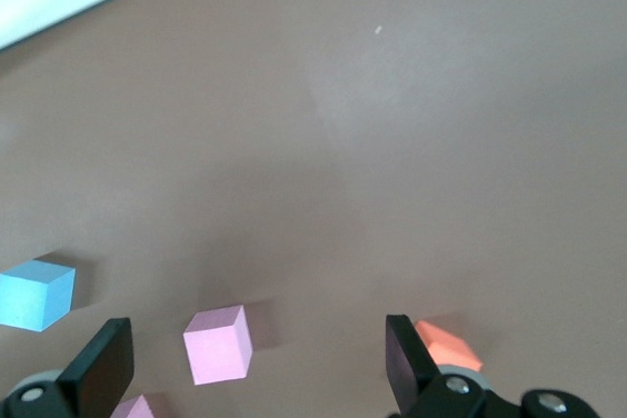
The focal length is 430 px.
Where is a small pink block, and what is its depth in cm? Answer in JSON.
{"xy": [217, 340], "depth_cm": 48.4}
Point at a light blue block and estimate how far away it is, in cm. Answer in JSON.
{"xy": [35, 290], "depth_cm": 49.3}
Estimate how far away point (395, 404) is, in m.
0.54
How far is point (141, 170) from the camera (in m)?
0.54
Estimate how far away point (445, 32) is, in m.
0.50
